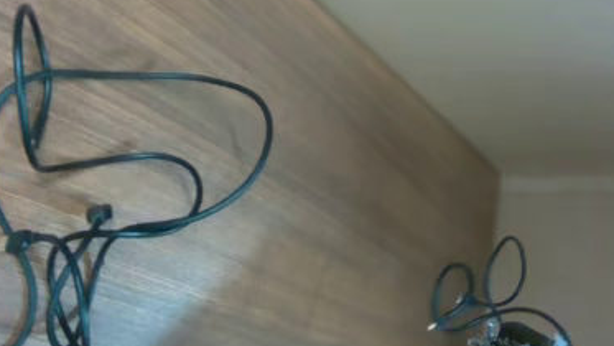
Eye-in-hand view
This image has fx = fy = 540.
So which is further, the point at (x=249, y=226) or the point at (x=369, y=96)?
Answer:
point at (x=369, y=96)
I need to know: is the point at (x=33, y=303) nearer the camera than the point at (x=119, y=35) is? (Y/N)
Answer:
Y
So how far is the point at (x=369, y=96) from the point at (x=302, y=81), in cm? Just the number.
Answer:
14.1
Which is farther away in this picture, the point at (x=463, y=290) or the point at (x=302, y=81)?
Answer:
point at (x=463, y=290)
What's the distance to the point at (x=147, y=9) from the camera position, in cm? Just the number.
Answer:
47.3
